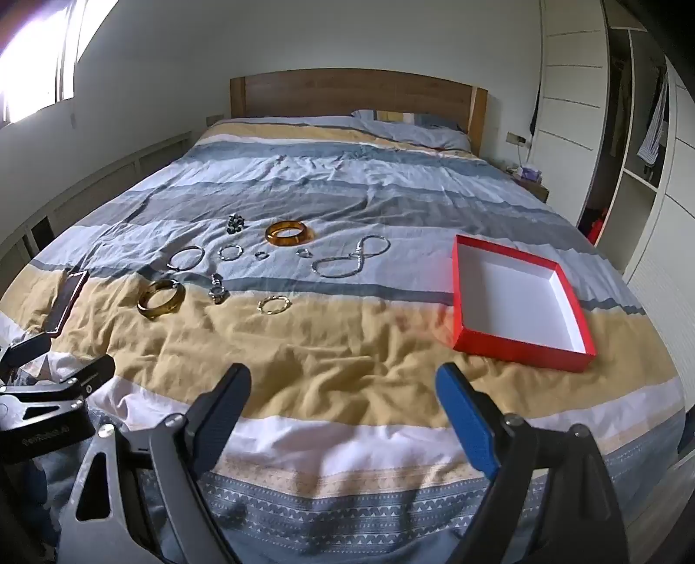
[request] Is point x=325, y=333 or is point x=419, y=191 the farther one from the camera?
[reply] Point x=419, y=191
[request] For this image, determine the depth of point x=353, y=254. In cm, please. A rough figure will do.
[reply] 41 cm
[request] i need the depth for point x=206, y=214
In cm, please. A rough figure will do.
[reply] 51 cm
